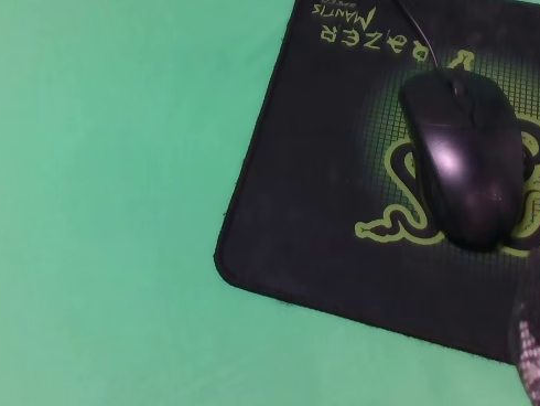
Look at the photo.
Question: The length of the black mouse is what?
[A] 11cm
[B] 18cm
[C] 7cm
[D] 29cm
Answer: [A]

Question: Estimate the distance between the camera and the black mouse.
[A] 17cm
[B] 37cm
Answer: [B]

